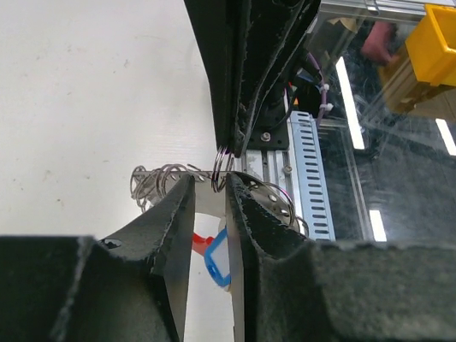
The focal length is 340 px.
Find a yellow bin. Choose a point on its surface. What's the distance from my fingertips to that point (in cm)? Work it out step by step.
Where the fingertips would meet: at (211, 180), depth ≈ 14.9 cm
Yellow bin: at (438, 57), depth ≈ 53.1 cm
Ahead = object depth − fingertip depth = 53.1 − 14.9 = 38.2 cm
Right of the fingertips ≈ 36.3 cm
Down from the fingertips ≈ -15.0 cm
Total distance = √(ahead² + right² + down²) = √(38.2² + 36.3² + (-15.0)²) = 54.8 cm
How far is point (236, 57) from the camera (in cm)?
11.8
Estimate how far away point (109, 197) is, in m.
0.411
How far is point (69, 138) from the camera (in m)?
0.447
